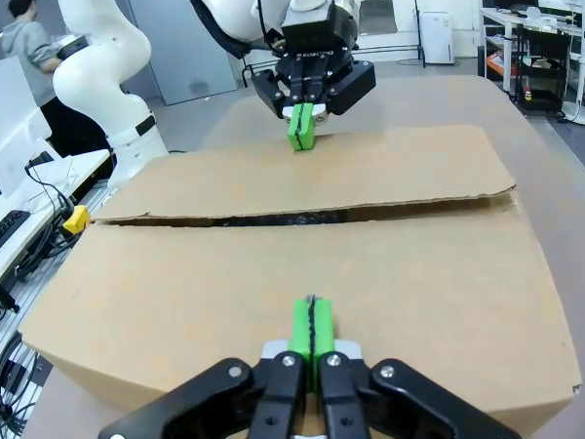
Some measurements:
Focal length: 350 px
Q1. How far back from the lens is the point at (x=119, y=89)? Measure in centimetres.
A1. 60.5 centimetres

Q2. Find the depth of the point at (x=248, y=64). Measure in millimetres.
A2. 3834 millimetres

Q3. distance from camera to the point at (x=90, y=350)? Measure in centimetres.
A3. 16.3 centimetres

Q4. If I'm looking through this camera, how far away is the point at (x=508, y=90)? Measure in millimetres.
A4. 2274 millimetres

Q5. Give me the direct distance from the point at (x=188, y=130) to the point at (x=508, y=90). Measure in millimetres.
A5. 2797 millimetres

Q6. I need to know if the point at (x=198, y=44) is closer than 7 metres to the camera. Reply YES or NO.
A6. YES

